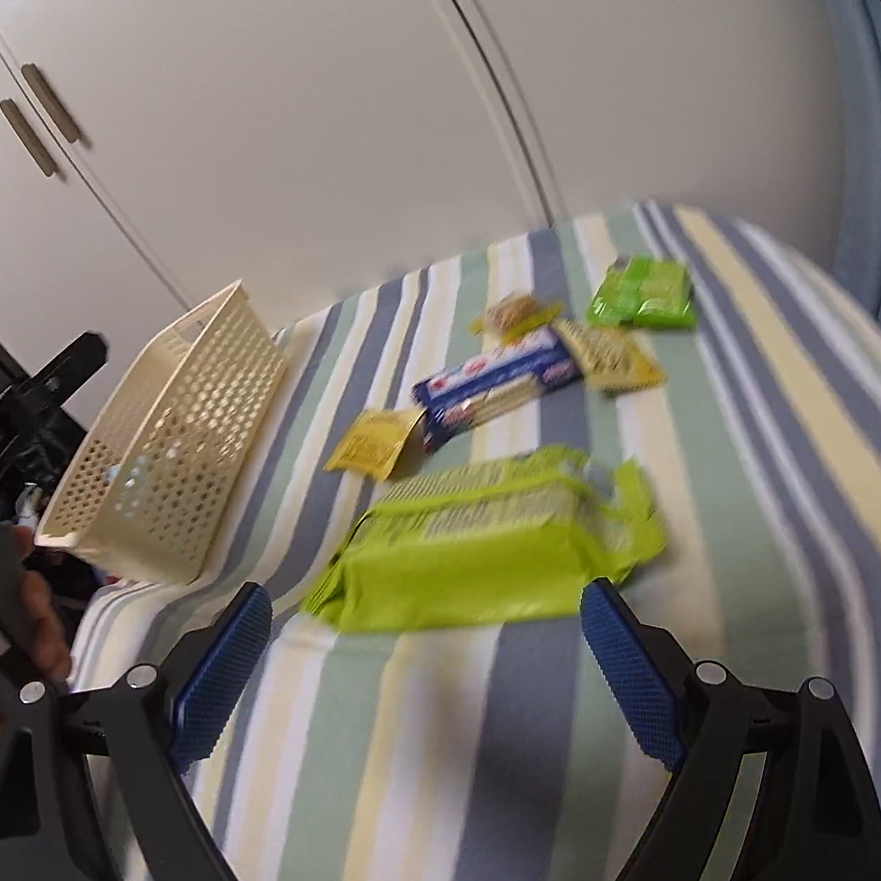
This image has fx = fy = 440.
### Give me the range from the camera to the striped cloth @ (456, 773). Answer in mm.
119

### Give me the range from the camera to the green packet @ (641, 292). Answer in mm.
245

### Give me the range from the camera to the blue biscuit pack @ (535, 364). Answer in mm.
254

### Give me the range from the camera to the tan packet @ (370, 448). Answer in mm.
277

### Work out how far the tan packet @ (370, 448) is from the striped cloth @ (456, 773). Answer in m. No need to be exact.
0.20

